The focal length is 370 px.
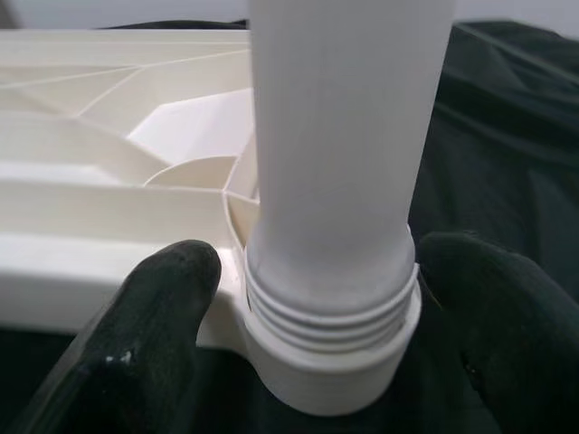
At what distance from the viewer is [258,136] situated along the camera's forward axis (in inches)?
2.86

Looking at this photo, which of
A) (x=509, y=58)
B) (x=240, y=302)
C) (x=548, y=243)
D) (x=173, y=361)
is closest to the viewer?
(x=173, y=361)

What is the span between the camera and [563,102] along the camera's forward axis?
0.317 meters

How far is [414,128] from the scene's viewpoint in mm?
65

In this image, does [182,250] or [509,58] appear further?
[509,58]

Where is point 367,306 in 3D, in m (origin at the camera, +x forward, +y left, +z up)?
(0.082, -0.018, -0.021)

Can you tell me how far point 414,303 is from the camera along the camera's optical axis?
94 millimetres

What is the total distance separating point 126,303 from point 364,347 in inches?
2.20

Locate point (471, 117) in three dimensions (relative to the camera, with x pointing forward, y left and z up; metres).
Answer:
(0.294, -0.148, 0.077)

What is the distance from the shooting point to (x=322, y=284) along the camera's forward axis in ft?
0.261

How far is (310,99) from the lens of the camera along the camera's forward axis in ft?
0.199

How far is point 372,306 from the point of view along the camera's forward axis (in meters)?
0.083

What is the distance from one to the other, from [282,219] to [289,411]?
0.207ft

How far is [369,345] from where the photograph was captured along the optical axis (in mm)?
90

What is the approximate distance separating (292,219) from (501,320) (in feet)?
0.142

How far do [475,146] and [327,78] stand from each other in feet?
0.770

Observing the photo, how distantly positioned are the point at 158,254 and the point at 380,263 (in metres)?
0.049

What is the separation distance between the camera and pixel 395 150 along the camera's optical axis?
0.214 ft

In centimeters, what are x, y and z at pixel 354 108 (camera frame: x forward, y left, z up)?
(6.0, -1.1, 1.7)

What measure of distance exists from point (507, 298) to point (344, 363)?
0.040 meters

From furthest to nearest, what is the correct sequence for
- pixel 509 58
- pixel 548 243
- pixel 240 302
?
pixel 509 58, pixel 548 243, pixel 240 302
